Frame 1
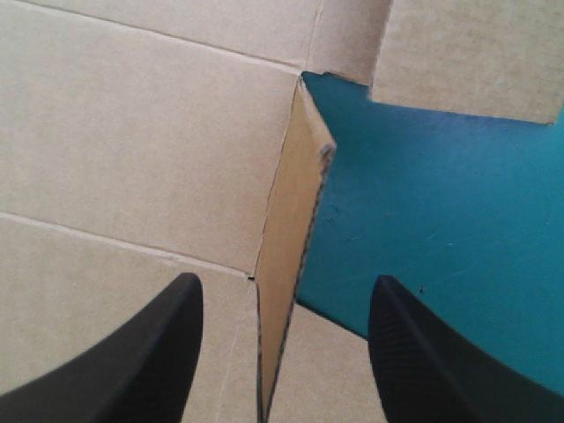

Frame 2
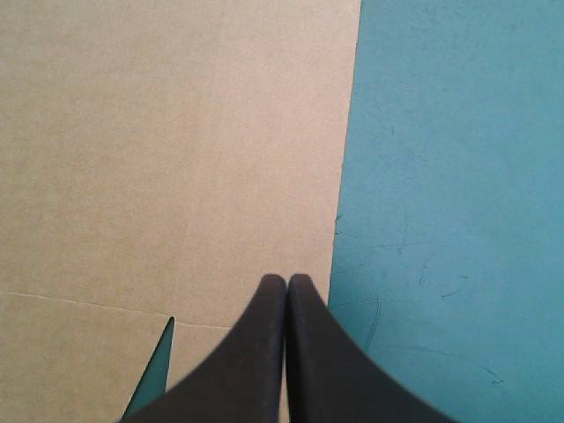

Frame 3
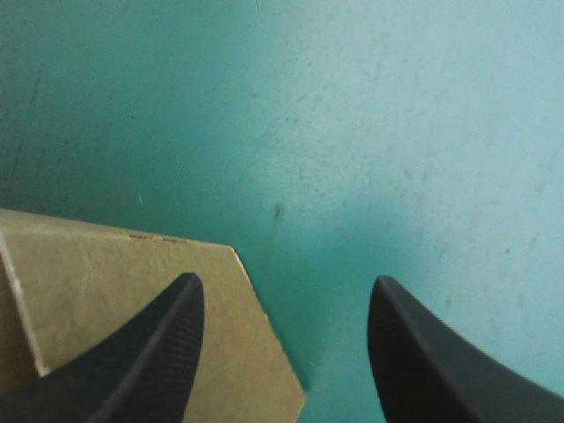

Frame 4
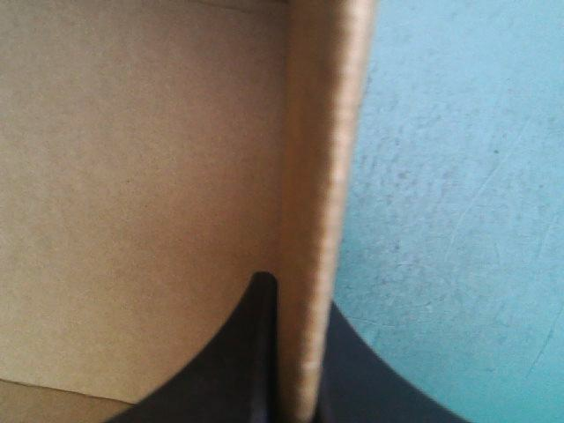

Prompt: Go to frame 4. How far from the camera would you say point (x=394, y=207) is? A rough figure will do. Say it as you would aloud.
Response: Twenty-four centimetres

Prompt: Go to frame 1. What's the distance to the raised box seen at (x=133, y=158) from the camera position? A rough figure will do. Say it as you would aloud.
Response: Twenty centimetres

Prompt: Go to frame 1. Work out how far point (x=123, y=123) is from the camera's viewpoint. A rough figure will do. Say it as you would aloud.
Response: Twenty centimetres

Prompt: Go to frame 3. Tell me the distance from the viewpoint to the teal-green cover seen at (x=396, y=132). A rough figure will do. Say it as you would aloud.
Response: Twenty-six centimetres

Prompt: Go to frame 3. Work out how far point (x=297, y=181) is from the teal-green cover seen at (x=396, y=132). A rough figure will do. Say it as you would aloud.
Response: Seven centimetres

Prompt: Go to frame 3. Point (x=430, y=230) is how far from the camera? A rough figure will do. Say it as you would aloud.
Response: Twenty-six centimetres

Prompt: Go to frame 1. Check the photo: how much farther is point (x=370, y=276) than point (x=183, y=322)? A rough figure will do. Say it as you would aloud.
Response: Eleven centimetres

